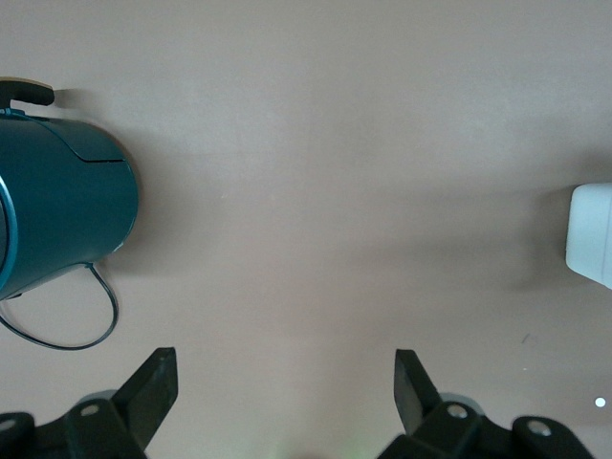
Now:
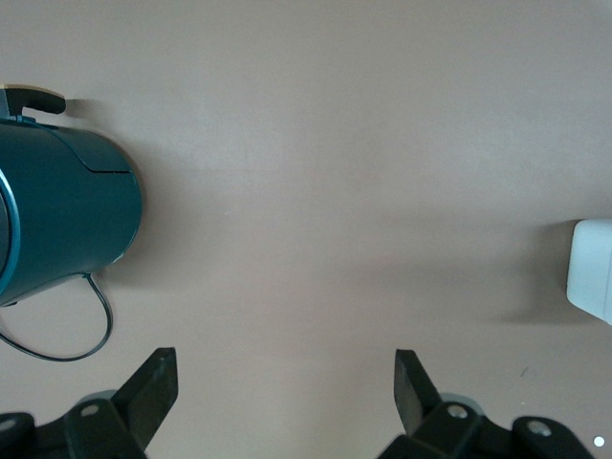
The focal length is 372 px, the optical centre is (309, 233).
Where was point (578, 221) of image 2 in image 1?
[575, 186]
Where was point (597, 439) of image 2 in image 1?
[598, 400]
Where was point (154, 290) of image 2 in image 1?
[156, 276]
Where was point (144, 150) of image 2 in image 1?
[137, 138]
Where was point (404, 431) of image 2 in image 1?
on the gripper
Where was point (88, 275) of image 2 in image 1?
[90, 265]
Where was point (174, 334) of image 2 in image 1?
[179, 319]
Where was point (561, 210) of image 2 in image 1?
[559, 177]
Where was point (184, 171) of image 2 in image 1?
[177, 157]
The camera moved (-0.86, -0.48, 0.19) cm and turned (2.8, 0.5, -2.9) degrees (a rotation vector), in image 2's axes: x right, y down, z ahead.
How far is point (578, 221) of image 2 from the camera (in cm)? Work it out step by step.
In image 1: (575, 186)
Lens distortion: small
Corrected for the turn = (575, 186) rotated by (-2.8, -0.5, 2.9) degrees = (571, 218)
Parallax in x = 571 - 578 = -7 px, too small to triangulate
Estimated depth ≈ 58.7 cm
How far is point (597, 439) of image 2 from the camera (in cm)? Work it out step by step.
In image 1: (598, 400)
Lens distortion: small
Corrected for the turn = (598, 400) rotated by (-2.8, -0.5, 2.9) degrees = (590, 436)
Parallax in x = 590 - 597 = -7 px, too small to triangulate
Estimated depth ≈ 64.0 cm
